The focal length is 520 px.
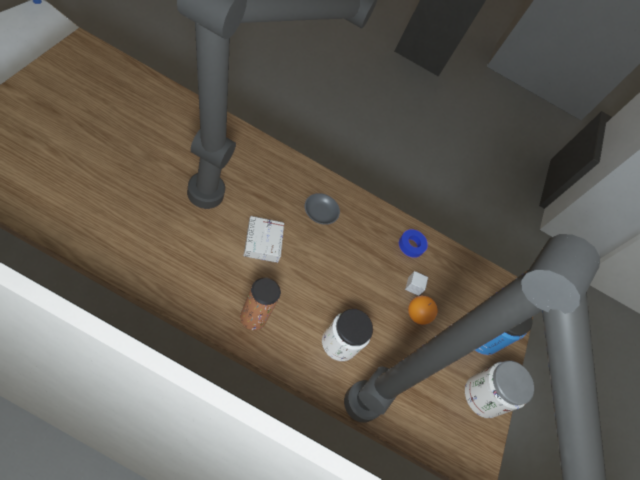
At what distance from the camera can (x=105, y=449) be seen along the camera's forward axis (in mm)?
1418

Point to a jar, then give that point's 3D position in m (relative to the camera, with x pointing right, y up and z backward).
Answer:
(347,334), at (0.050, -0.173, -0.943)

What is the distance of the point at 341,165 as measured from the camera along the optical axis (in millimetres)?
2387

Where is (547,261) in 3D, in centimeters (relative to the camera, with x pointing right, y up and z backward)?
(21.8, -2.1, -49.5)

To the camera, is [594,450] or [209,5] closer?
[594,450]

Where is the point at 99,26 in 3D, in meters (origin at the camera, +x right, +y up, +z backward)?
(-1.021, 0.989, -2.389)

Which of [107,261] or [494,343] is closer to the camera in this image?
[107,261]

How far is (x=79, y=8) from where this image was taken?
2410 millimetres

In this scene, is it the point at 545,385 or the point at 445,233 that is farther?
the point at 445,233

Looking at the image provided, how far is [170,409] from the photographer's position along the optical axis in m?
0.688

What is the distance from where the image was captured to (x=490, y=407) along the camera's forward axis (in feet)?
3.268

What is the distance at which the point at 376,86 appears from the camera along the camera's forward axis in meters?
2.731

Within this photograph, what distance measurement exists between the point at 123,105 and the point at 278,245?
0.492 m

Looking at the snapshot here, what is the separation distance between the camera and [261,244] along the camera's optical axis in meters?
1.066

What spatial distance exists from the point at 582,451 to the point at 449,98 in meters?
2.571

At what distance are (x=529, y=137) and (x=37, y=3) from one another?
2.422 meters

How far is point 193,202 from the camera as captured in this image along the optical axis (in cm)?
109.0

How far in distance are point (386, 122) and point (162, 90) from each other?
5.169ft

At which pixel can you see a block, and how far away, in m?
[416,283], 1.121 m
